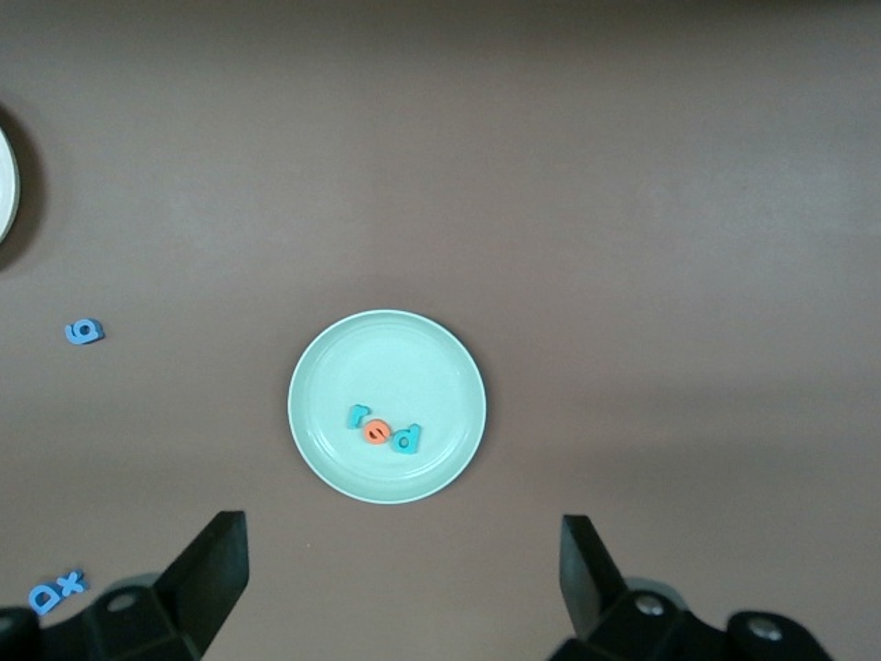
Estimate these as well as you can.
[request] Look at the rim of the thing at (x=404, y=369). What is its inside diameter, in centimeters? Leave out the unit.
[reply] 18.9
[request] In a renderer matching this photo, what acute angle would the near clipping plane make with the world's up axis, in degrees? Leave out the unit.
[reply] 85
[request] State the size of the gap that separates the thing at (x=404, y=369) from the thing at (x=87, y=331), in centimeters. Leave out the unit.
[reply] 20.9
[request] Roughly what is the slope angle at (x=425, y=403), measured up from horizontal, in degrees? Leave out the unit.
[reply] 0
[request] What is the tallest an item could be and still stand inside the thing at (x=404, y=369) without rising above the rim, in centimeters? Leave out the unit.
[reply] 1.6
